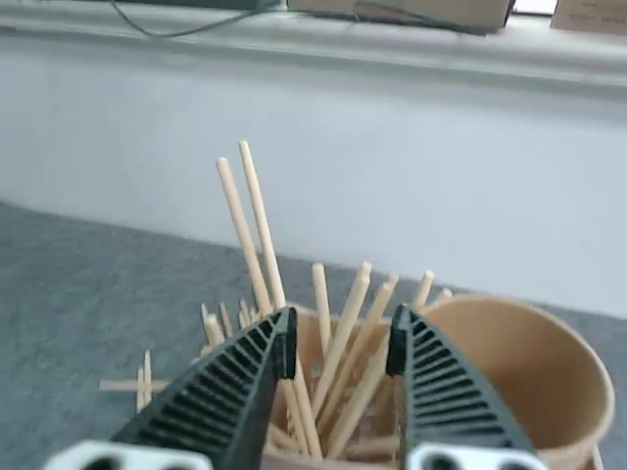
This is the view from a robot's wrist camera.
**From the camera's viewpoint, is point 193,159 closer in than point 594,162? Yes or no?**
no

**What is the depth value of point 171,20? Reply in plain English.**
About 40.2 centimeters.

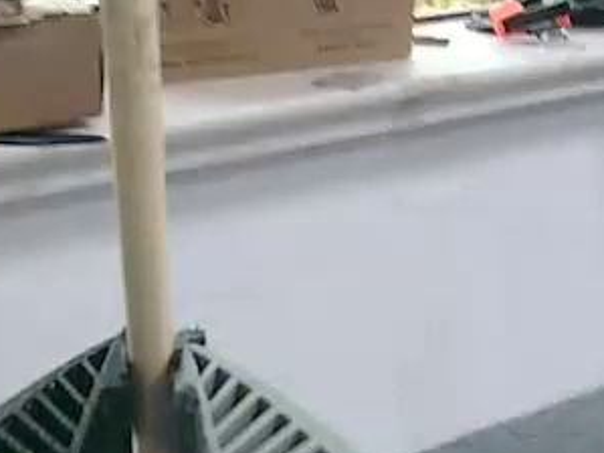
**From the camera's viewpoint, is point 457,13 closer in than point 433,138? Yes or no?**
no

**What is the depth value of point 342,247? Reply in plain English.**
About 55.9 centimeters.

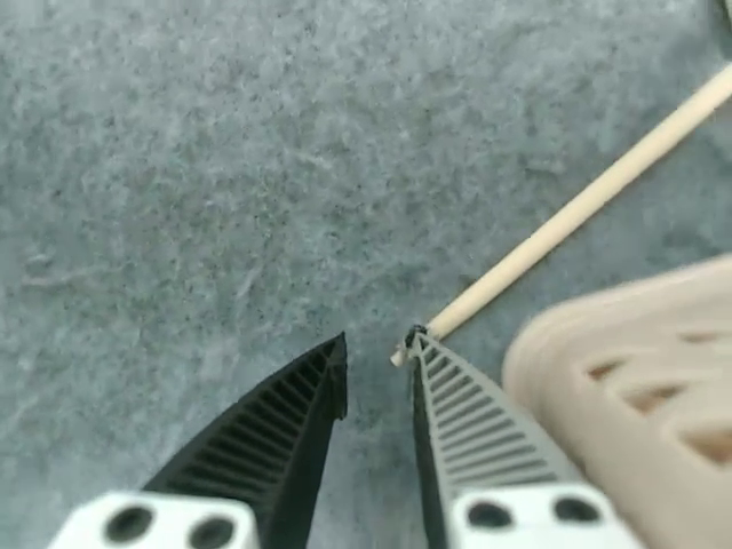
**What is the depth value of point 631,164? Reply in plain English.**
About 12.3 centimeters.

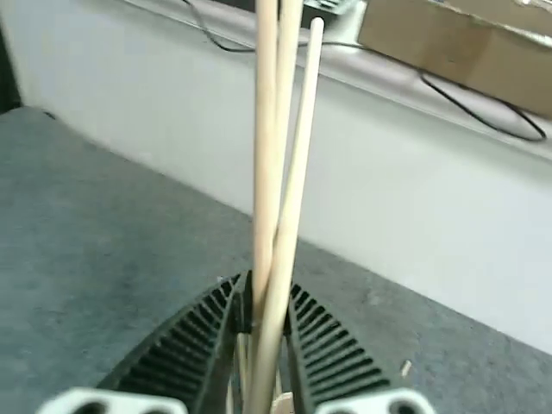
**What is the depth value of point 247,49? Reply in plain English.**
About 41.7 centimeters.

